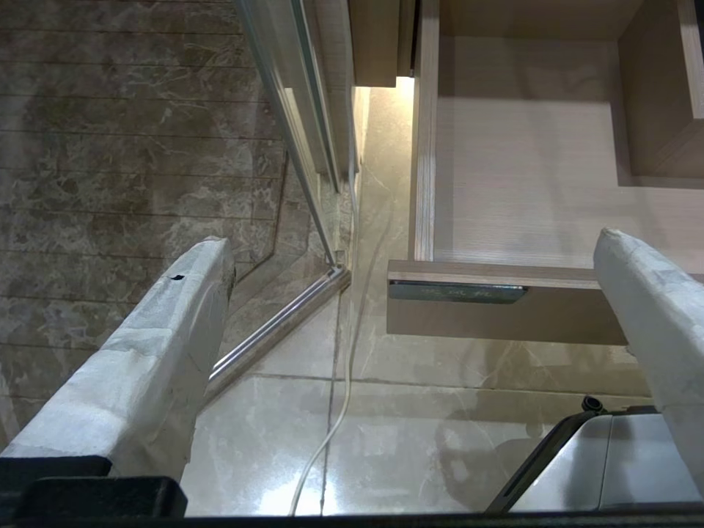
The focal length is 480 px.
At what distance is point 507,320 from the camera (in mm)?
378

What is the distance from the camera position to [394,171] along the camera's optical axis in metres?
0.788

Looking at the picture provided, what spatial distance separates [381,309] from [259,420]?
235 millimetres

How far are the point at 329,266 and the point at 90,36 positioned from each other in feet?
2.092

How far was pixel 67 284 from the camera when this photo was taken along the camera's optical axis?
0.737 m

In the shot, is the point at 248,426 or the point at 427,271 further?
the point at 248,426

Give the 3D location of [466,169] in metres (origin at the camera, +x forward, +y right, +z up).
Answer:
(0.531, 0.129, 0.106)

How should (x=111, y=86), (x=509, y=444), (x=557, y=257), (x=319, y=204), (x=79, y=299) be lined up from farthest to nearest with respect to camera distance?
(x=111, y=86), (x=79, y=299), (x=509, y=444), (x=319, y=204), (x=557, y=257)

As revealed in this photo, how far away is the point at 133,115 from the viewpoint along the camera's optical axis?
0.834 m

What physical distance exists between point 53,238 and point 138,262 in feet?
0.469

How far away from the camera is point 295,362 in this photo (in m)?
0.698

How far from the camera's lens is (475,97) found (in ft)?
1.822

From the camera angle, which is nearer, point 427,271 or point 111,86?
point 427,271

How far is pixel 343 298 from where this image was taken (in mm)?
724

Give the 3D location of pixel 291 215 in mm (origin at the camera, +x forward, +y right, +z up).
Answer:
(763, -94, 76)

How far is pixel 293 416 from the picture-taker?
678mm

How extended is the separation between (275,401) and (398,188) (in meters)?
0.382
